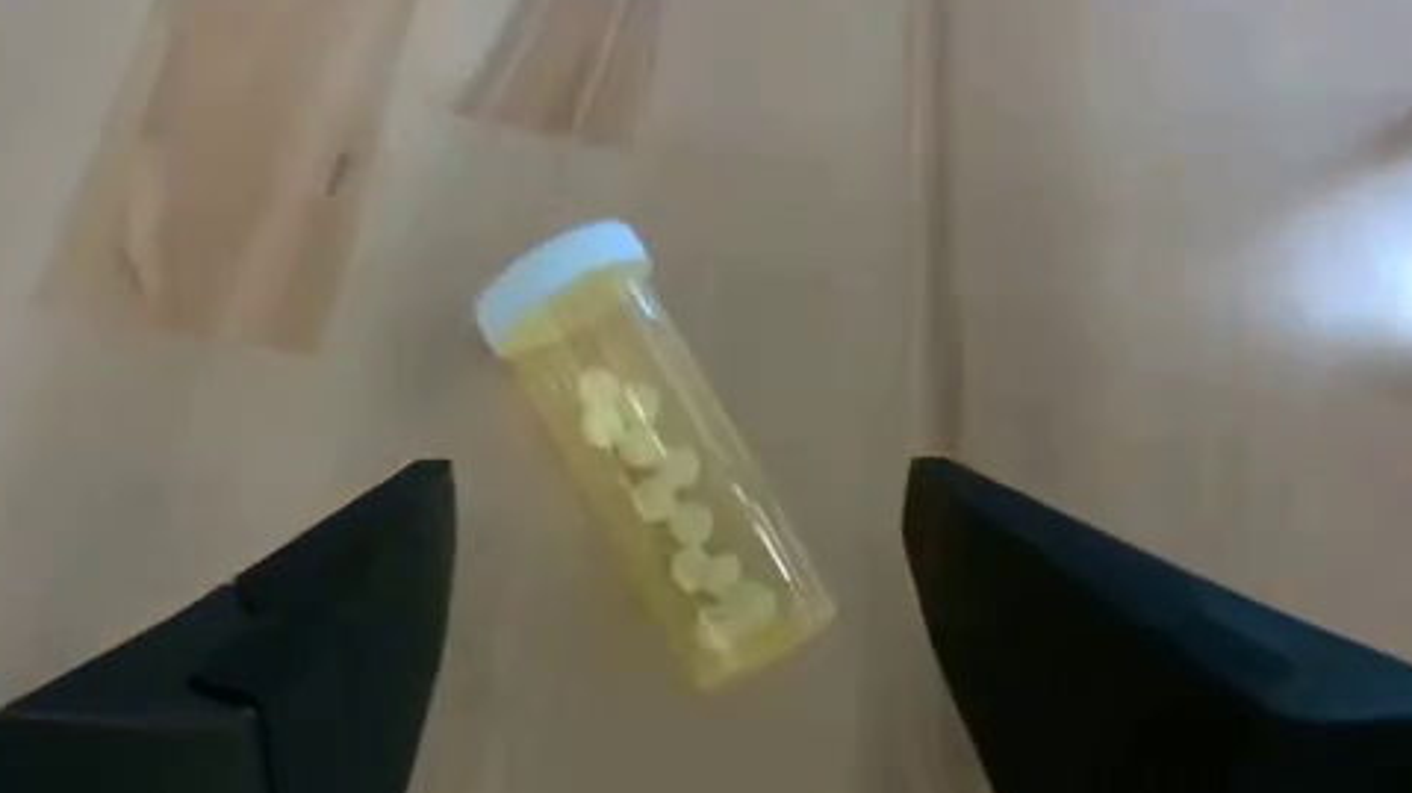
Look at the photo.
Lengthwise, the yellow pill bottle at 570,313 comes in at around 6.6 centimetres.
